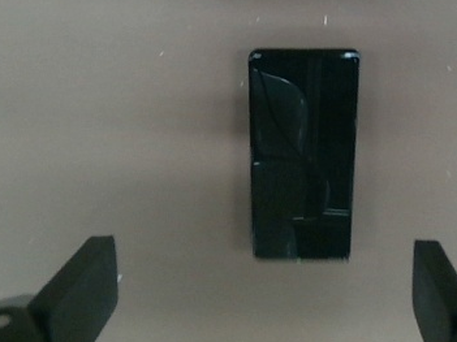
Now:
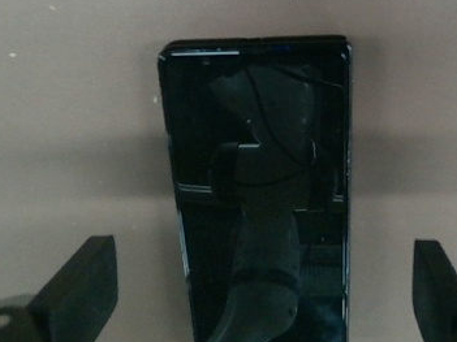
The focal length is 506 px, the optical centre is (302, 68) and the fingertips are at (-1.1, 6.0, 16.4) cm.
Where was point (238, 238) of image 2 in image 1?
[283, 174]
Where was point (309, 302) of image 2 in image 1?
[326, 222]
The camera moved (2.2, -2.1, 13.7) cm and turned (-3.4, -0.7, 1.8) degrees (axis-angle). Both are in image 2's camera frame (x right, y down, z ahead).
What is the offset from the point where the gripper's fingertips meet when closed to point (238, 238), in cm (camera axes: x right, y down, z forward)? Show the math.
Same point in image 1: (283, 174)
Lens distortion: small
Corrected for the turn = (283, 174) rotated by (3.4, 0.7, -1.8) degrees = (292, 143)
Parallax in y = 143 - 238 = -95 px
Pixels from centre = 143 - 68 = 75 px
Depth = (focal length * move down - pixels from centre * move ahead) / parallax = (506 * (-2.1) - 75 * 13.7) / (-95) = (-1062.6 - 1027.5) / (-95) = -2090.1 / (-95) = 22.0 cm
Right of the camera = (x - centre x) * depth / focal length = (238 - 302) * 22.0 / 506 = -2.8 cm
Down from the camera = (y - centre y) * depth / focal length = (238 - 68) * 22.0 / 506 = 7.4 cm
Offset = (right, down, depth) - fingertips = (-2.8, 7.4, 22.0) - (-1.1, 6.0, 16.4) = (-1.7, 1.4, 5.6) cm
Between the fingers? no
